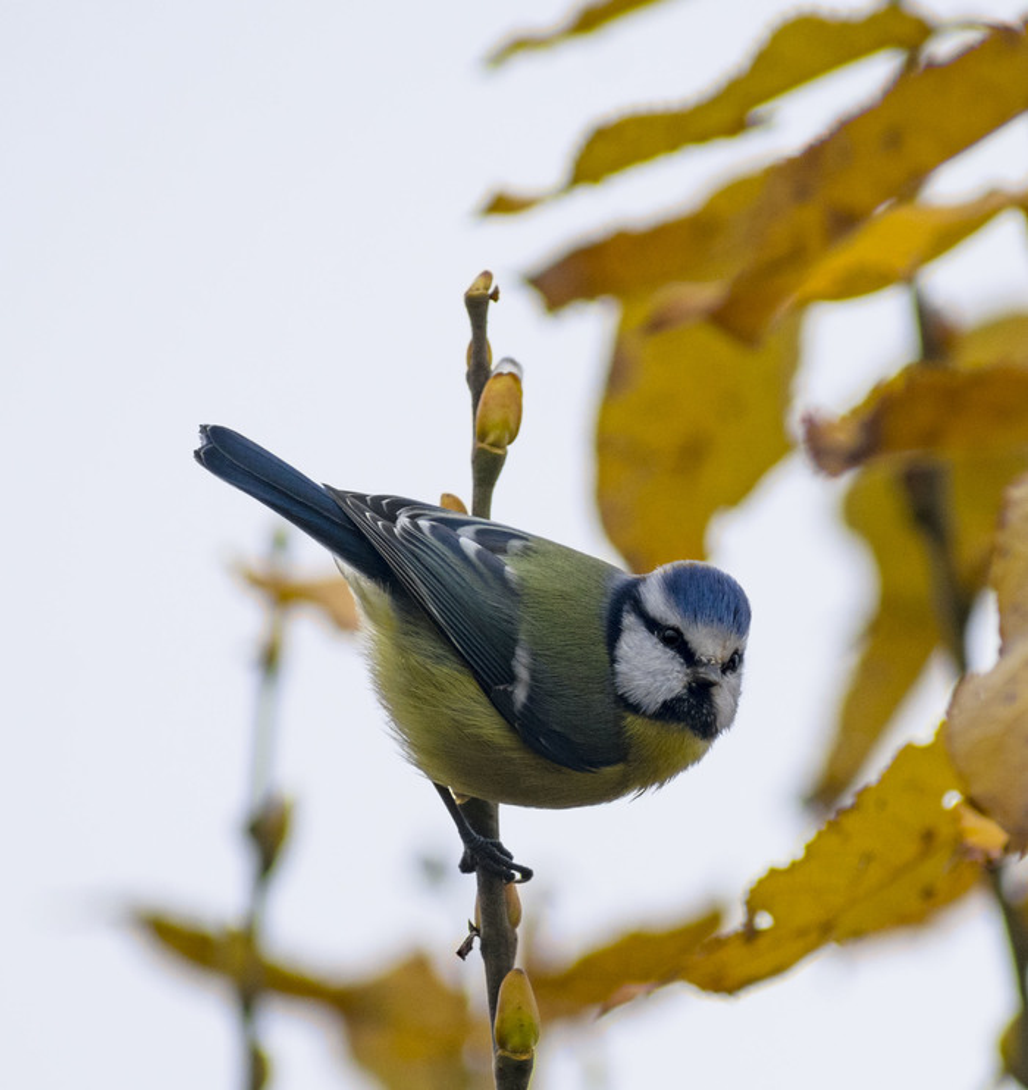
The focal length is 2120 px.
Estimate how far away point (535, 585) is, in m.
0.380
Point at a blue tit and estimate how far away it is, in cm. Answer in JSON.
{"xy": [517, 647], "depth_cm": 36.9}
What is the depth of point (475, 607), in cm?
36.9
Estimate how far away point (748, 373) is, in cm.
27.9
